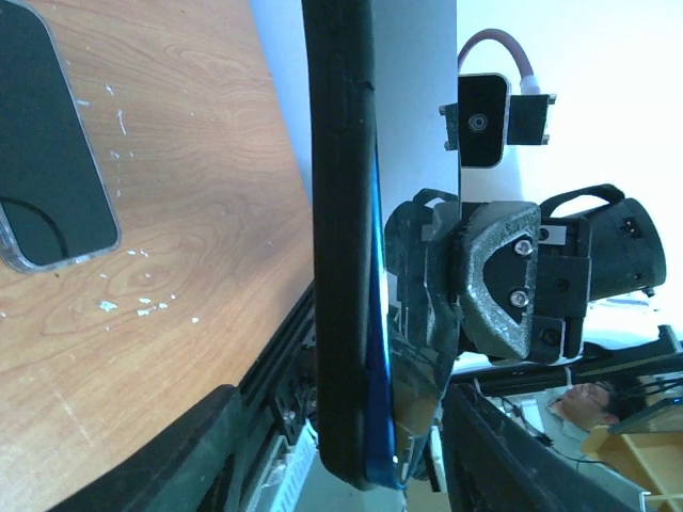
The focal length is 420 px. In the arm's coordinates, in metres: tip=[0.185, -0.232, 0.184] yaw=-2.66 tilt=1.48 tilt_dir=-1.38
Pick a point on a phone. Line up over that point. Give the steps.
Phone: pixel (58, 221)
Where the gripper would land: (344, 410)
Gap right in the picture: about -0.004 m
Gap up in the picture: about 0.137 m
Picture right, in the arm's axes = (cos(yaw), sin(yaw)) = (cos(-2.66), sin(-2.66)) = (-0.886, -0.463)
Picture up, in the arm's axes = (-sin(yaw), cos(yaw)) = (0.463, -0.886)
Move = gap right * picture right + gap up * picture up = -0.004 * (-0.886, -0.463) + 0.137 * (0.463, -0.886) = (0.067, -0.120) m
New position = tip + move = (0.185, -0.232) + (0.067, -0.120) = (0.252, -0.352) m
Length of the move = sqrt(0.067^2 + (-0.120)^2) = 0.137 m
Lined up already (within 0.02 m)? 0.137 >= 0.02, so no
